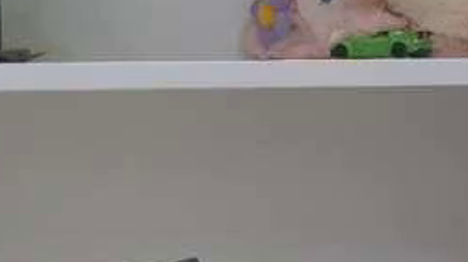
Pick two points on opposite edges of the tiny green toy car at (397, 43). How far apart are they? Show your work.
True size ≈ 7.4 cm
Endpoints: (337, 43), (431, 43)
Size in pixels = 431 - 337 = 94 px
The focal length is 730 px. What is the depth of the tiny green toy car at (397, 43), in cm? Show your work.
Depth = focal length * true size / size in pixels = 730 * 7.4 / 94 = 57.5 cm
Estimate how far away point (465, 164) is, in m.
0.740
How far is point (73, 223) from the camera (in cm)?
71.6
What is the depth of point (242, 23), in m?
0.717
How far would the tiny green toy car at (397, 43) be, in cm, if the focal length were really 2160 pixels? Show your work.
Depth = focal length * true size / size in pixels = 2160 * 7.4 / 94 = 170.0 cm
